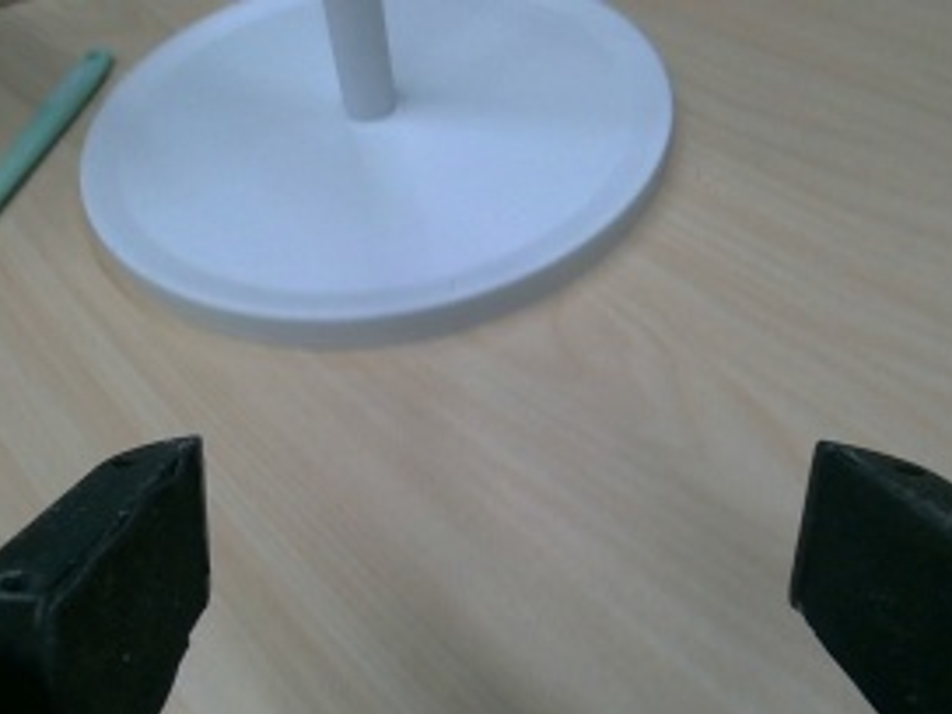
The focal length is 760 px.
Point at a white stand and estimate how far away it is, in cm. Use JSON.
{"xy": [348, 194], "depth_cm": 24.6}
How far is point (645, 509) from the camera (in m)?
0.184
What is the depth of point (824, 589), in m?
0.083
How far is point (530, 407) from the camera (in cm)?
20.4
